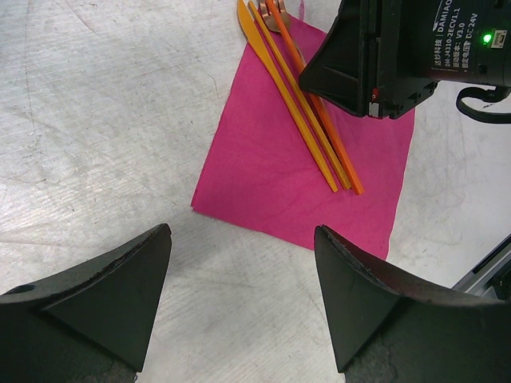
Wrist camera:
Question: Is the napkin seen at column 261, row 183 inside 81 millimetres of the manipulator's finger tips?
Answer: no

